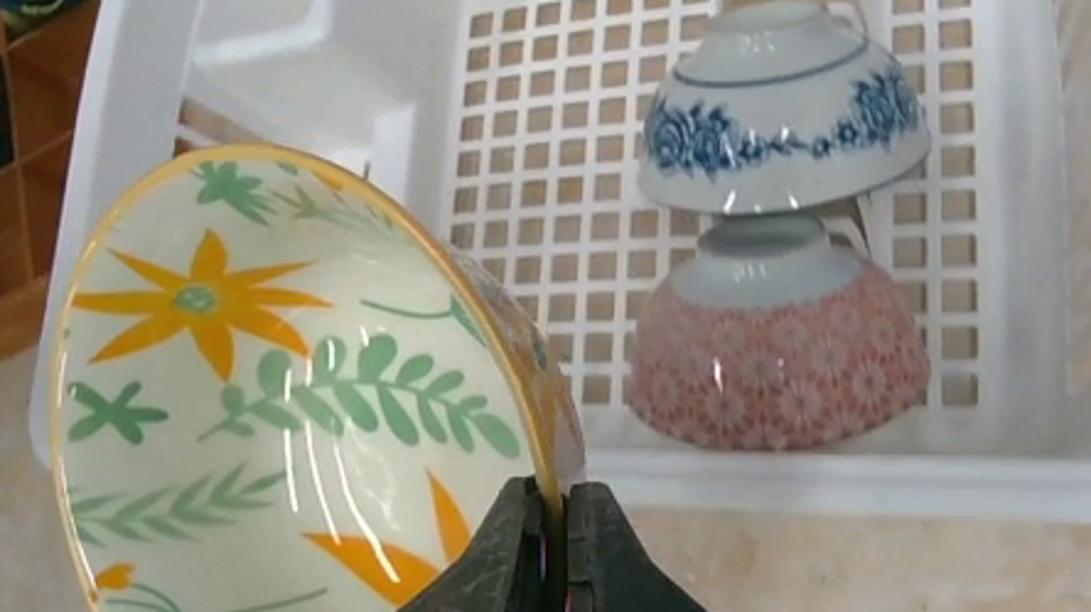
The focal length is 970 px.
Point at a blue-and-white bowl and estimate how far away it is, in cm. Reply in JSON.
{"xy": [792, 111], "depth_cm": 34.0}
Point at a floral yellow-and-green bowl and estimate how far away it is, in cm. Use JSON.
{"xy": [301, 394], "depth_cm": 20.4}
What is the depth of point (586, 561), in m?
0.11
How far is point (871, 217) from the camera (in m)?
0.42
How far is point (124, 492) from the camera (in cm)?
19.2
